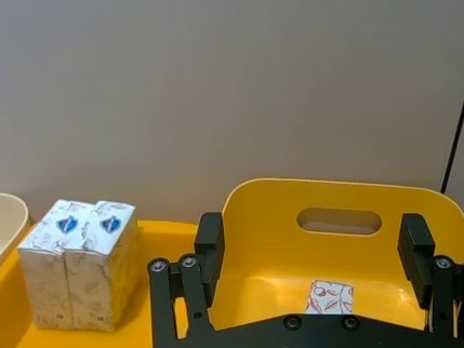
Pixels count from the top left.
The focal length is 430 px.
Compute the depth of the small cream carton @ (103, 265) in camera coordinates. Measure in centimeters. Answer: 32.9
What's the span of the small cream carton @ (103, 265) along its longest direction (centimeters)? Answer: 11.2
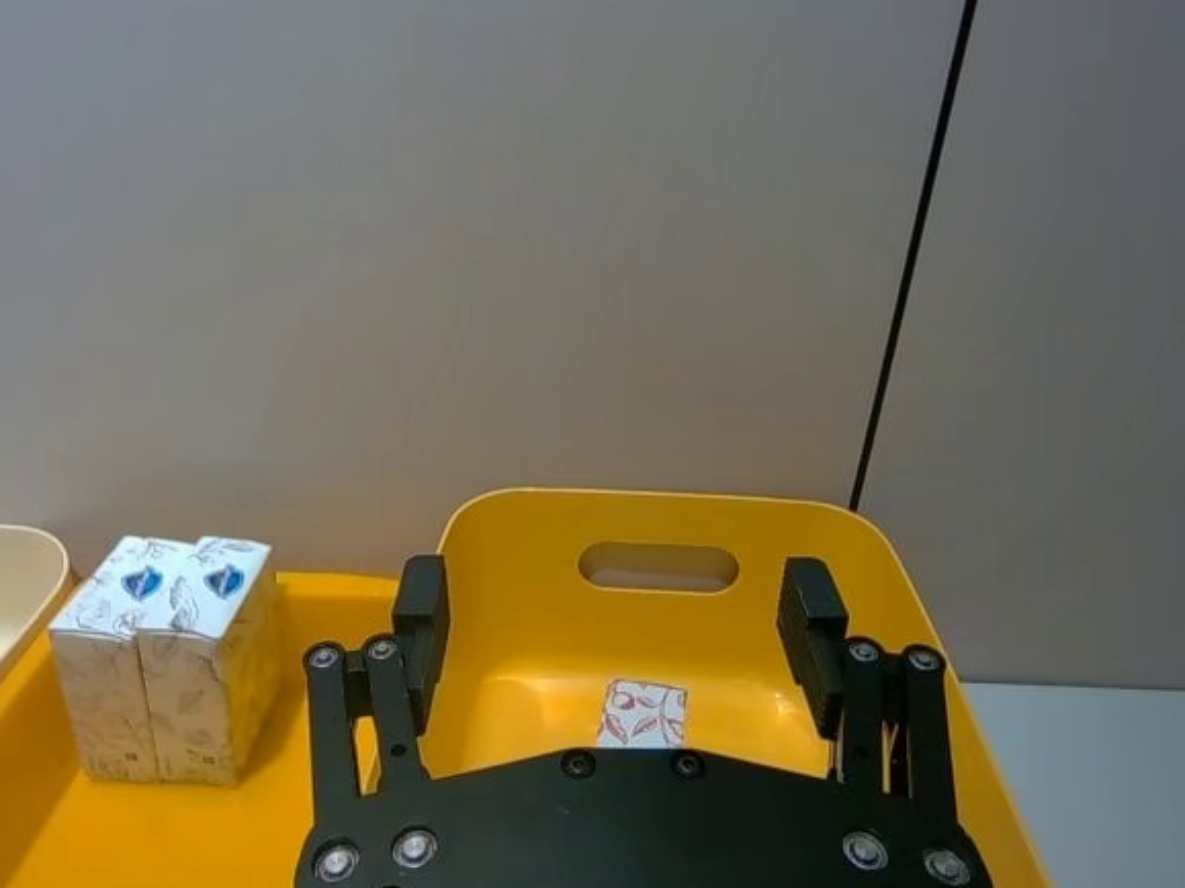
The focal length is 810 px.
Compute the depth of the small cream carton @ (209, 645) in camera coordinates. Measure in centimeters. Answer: 32.5
